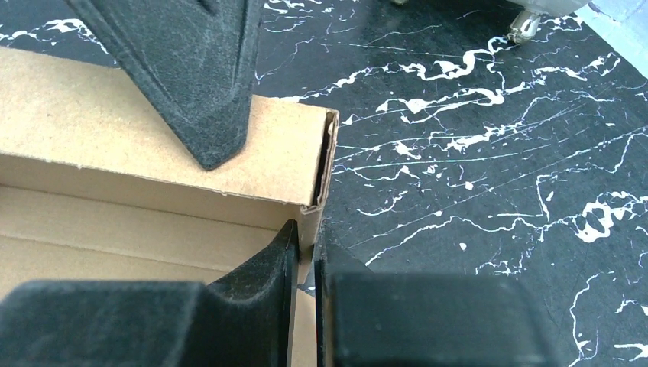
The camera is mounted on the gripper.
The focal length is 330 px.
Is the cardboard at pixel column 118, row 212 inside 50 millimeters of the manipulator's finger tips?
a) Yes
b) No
b
